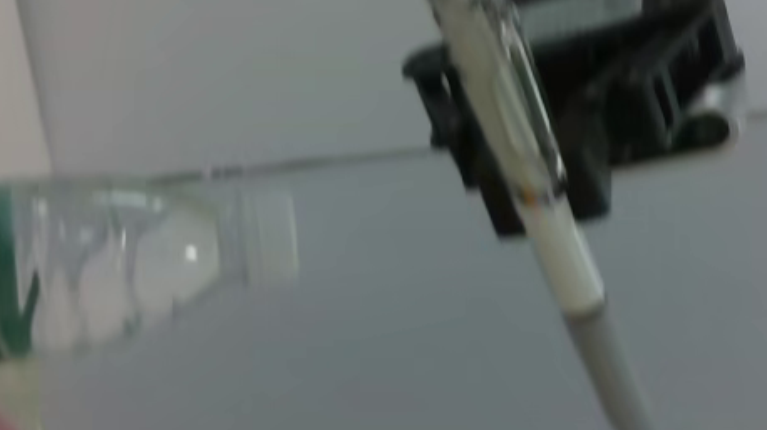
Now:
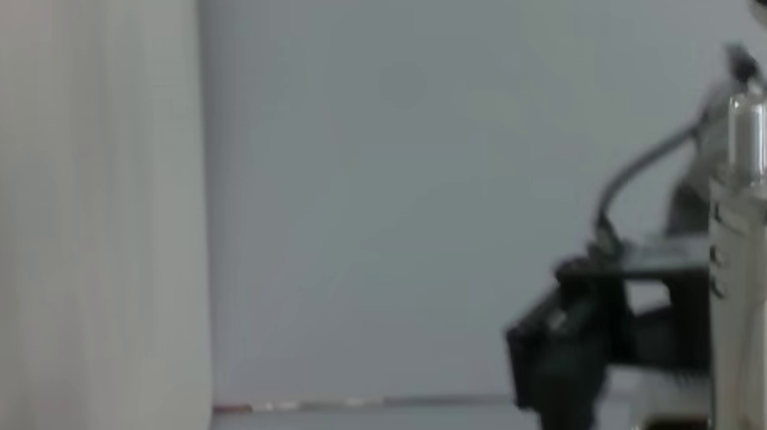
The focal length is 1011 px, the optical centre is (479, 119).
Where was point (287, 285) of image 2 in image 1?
[126, 62]
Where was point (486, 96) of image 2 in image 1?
out of view
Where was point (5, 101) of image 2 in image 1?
out of view
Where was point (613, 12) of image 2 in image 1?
out of view
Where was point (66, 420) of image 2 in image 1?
out of view
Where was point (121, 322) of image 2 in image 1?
out of view
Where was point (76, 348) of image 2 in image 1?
out of view
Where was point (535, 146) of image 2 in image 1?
out of view
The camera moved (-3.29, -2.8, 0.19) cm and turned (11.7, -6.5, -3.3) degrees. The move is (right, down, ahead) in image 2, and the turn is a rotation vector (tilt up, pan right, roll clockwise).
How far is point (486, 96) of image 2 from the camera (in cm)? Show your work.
In image 1: out of view, so can't triangulate
Depth by eye ≈ 82.9 cm
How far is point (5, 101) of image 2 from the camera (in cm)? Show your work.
In image 1: out of view, so can't triangulate
Depth by eye ≈ 37.9 cm
